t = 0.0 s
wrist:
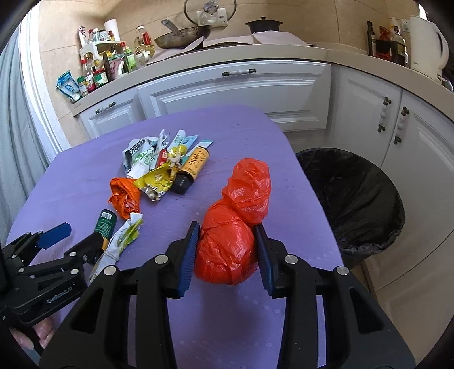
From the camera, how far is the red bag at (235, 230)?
Close to 0.099 meters.

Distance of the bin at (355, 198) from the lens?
Looks like 0.327 meters.

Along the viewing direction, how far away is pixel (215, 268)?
It's roughly 0.090 meters from the lens.

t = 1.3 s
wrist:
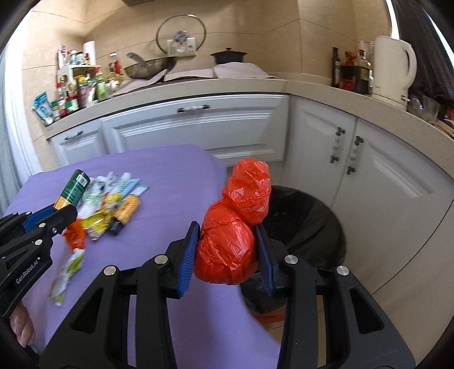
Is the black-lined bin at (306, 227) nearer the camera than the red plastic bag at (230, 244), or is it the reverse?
The red plastic bag, it seems.

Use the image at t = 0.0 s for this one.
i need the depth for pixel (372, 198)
I'd say 0.284 meters.

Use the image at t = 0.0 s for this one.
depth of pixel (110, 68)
It's roughly 0.559 meters from the lens.

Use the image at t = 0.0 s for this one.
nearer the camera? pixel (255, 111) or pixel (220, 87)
Pixel (255, 111) sits closer.

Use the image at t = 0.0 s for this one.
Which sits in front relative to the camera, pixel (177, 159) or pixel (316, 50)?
Looks like pixel (177, 159).

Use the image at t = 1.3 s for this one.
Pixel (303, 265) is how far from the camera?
Estimated at 0.071 meters.

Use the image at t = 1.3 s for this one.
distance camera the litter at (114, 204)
Depth: 0.221 meters.

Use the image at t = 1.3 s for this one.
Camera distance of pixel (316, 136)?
Roughly 0.559 meters.

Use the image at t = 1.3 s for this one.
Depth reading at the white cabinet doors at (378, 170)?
Around 0.320 meters.

